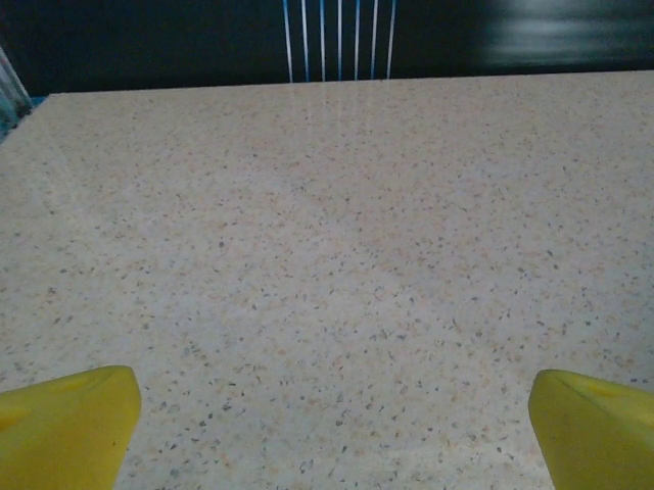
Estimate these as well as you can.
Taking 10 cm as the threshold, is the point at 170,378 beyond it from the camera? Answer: yes
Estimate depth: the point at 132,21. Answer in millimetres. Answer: 410 mm
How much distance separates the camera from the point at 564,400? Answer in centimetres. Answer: 8.1 cm
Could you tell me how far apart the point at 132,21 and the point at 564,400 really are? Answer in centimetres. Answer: 49.2 cm
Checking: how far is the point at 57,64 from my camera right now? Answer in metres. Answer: 0.437 m
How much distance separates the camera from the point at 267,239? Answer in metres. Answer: 0.268 m
